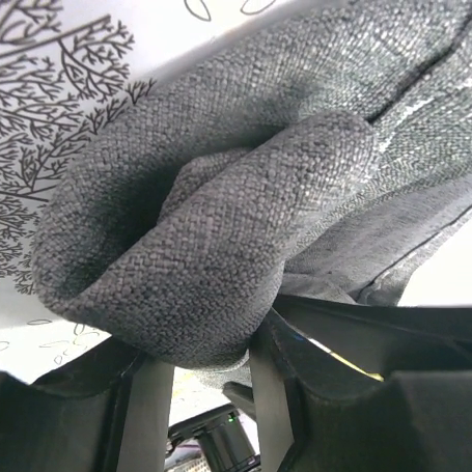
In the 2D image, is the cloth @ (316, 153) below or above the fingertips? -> above
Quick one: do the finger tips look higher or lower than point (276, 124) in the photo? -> lower
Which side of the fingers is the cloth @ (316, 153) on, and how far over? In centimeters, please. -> 2.2 to the right
